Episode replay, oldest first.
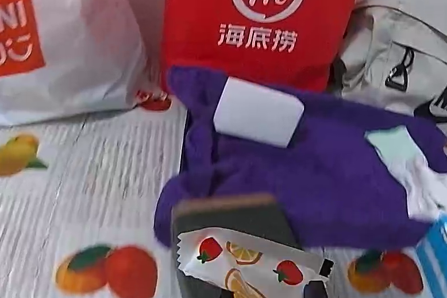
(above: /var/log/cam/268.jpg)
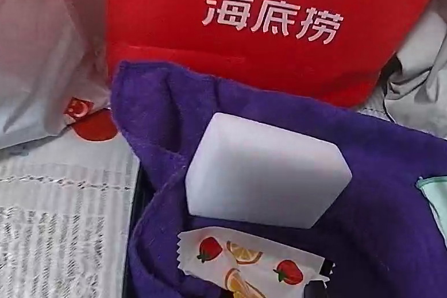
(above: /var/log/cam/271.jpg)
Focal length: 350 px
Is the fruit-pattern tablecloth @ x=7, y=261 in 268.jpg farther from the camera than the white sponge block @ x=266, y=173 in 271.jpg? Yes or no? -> Yes
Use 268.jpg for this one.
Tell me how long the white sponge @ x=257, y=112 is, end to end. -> 8.6cm
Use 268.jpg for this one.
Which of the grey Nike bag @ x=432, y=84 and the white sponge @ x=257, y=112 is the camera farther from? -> The grey Nike bag
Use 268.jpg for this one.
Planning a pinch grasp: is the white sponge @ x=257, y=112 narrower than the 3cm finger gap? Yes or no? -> No
